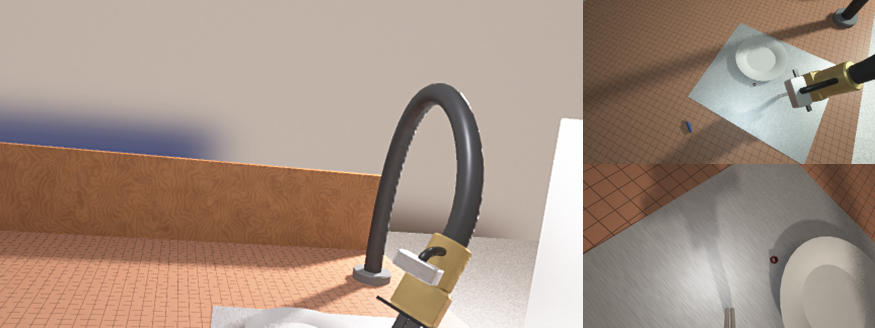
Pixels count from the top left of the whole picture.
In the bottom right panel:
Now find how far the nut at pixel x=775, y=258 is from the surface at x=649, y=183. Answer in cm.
I'd say 19.8 centimetres.
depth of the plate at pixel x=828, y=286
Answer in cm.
Roughly 19.9 centimetres from the viewpoint.
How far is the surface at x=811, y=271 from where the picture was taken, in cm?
The camera is 19.9 centimetres from the surface at x=811, y=271.
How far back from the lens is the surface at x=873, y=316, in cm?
Approximately 19.9 centimetres.
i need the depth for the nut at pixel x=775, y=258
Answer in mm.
About 194 millimetres from the camera.
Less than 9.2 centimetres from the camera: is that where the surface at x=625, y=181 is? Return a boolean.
false
